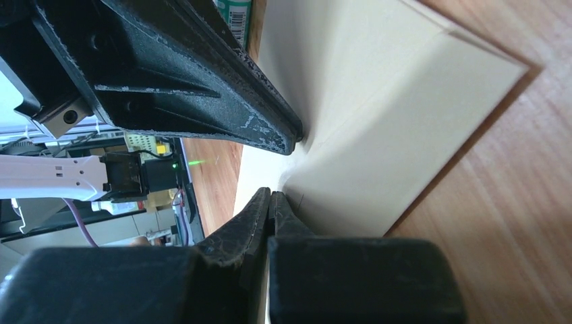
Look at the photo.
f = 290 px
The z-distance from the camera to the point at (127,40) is 4.1 inches.
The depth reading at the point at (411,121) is 2.9 inches.
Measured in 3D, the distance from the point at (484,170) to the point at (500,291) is 1.0 inches.
